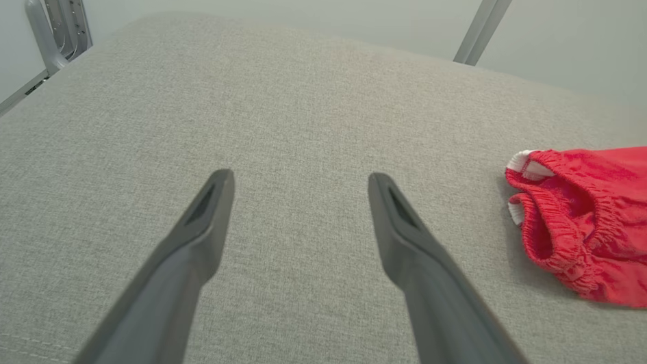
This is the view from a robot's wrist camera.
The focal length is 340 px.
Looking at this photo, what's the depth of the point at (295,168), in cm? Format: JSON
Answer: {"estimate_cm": 26.9}
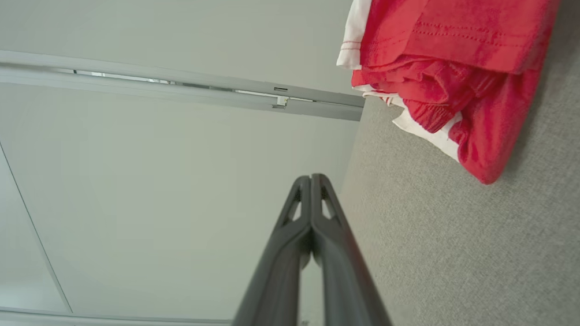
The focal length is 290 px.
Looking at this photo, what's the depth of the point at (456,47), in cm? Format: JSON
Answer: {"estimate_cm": 13.0}
